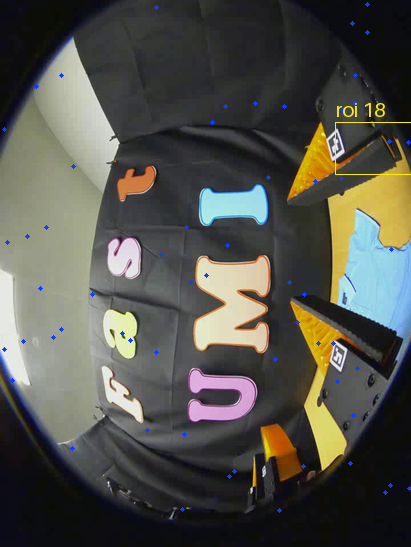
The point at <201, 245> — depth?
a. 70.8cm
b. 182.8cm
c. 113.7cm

a

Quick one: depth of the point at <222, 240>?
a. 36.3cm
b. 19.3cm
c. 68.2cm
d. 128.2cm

c

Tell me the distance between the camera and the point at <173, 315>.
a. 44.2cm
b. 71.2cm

b

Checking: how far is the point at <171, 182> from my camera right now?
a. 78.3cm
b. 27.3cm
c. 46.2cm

a

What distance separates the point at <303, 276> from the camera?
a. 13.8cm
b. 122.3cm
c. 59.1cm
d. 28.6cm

c

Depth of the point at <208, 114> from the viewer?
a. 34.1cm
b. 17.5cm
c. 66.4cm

c

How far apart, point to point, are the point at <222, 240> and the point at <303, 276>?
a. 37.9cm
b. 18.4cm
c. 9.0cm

a

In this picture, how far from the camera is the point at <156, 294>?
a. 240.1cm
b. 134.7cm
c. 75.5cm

c

